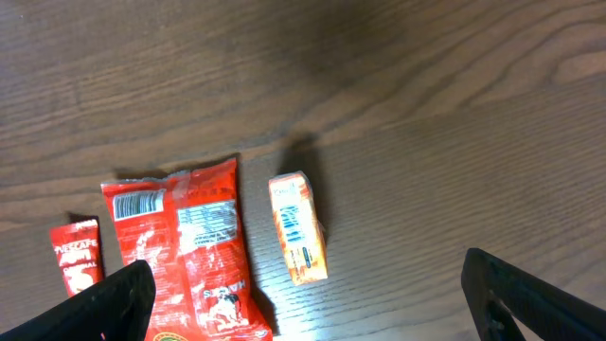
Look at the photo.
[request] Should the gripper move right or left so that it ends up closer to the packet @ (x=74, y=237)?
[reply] Left
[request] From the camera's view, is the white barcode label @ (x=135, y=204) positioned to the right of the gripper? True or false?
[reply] False
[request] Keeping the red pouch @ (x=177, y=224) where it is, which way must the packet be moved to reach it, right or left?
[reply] Right
